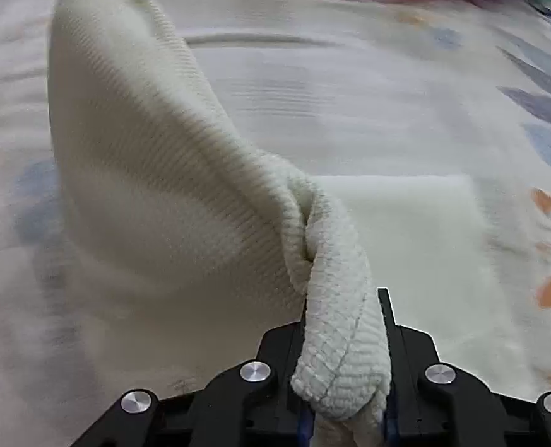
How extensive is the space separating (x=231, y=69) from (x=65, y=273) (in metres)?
0.273

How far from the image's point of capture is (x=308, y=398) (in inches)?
2.80

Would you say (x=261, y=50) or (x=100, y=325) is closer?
(x=100, y=325)

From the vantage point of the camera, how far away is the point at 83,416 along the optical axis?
0.780ft

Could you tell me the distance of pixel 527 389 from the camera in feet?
1.003

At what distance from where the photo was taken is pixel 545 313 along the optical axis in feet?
1.141

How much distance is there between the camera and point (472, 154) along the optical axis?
423 millimetres

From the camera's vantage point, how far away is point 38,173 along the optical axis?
0.311m

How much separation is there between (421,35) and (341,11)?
0.132 meters

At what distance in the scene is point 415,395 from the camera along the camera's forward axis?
2.76 inches

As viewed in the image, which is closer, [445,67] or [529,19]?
[445,67]

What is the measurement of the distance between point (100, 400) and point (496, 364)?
0.352 metres

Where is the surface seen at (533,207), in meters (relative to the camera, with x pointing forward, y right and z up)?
(0.406, 0.320, 0.017)

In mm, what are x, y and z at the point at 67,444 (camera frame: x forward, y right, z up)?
(224, -164, -164)

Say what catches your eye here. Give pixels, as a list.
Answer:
- cream knit garment (145, 147)

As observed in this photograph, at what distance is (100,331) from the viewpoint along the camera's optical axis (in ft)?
0.867

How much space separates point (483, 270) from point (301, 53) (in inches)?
12.97

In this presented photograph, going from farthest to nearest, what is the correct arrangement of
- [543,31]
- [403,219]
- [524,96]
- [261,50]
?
1. [543,31]
2. [524,96]
3. [261,50]
4. [403,219]
